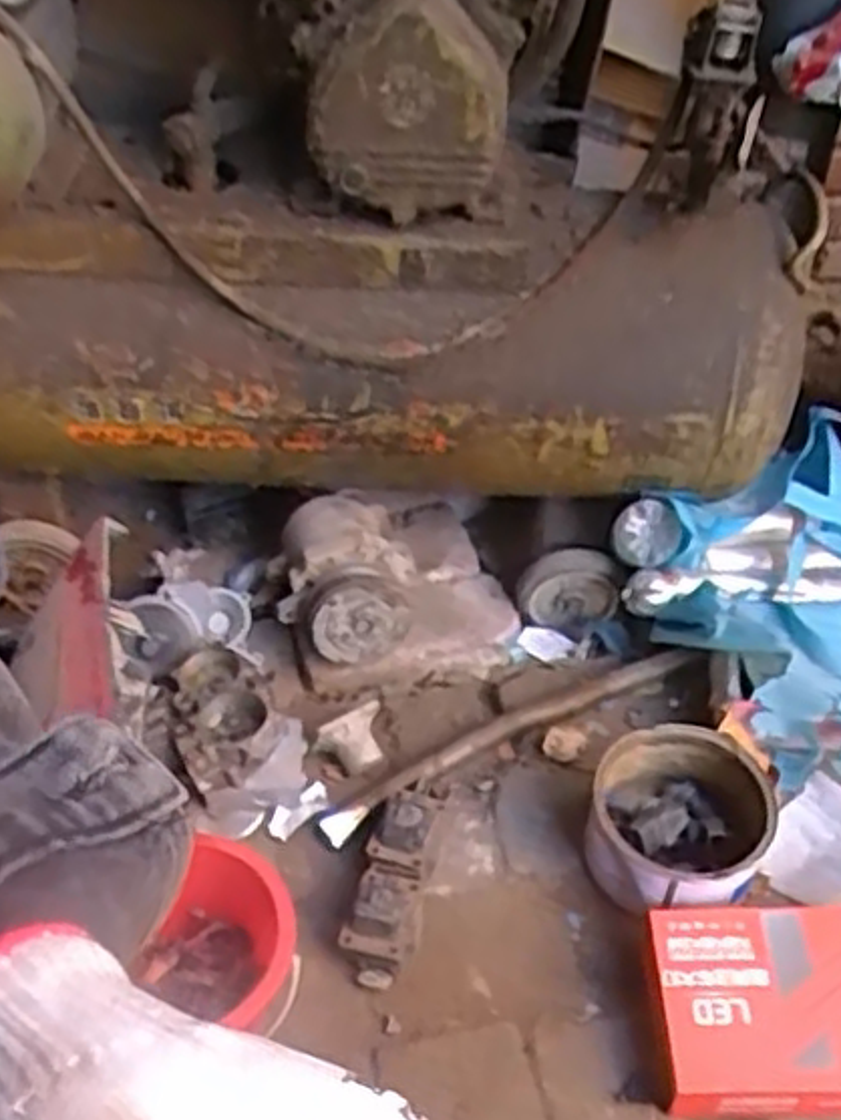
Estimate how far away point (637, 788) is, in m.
0.966
